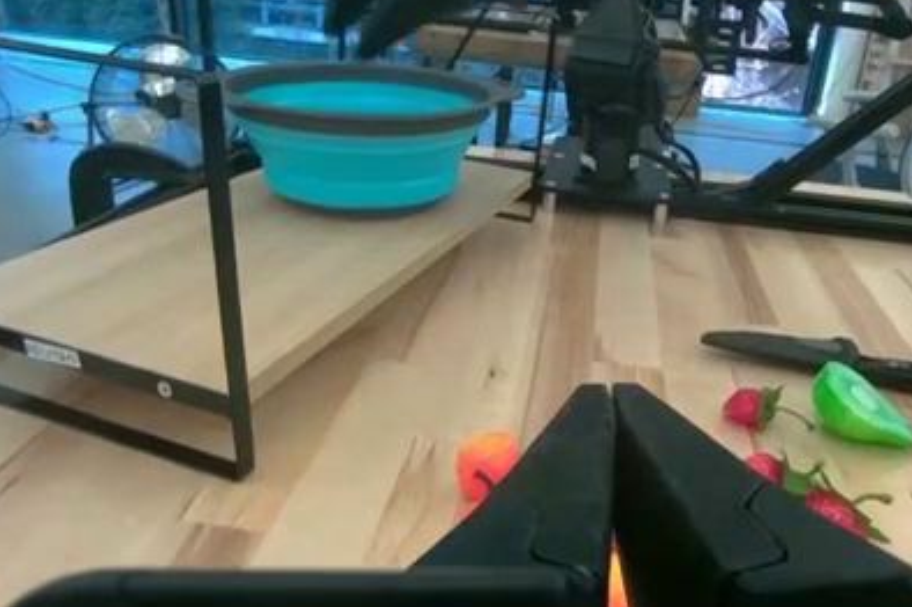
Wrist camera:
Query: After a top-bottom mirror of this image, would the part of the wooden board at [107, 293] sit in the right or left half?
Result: left
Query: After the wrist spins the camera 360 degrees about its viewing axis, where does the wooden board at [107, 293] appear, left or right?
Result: left
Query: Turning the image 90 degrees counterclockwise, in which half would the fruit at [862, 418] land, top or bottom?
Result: top
